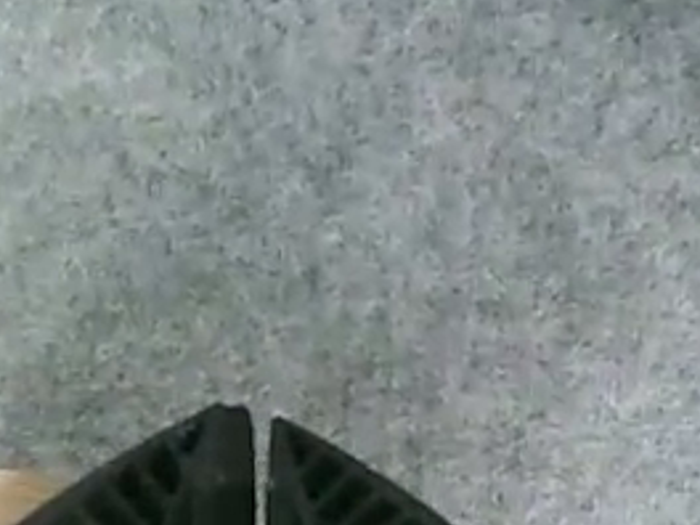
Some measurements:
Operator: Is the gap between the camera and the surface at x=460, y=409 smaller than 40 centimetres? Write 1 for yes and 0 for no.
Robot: 1
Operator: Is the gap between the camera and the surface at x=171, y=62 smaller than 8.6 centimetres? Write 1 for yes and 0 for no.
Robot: 0
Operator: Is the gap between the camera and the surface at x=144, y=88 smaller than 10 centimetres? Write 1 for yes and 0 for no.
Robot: 0
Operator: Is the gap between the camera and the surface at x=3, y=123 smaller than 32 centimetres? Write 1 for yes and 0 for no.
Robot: 1
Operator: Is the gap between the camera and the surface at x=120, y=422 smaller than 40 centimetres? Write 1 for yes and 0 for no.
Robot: 1
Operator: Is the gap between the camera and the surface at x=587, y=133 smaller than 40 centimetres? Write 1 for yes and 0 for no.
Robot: 1
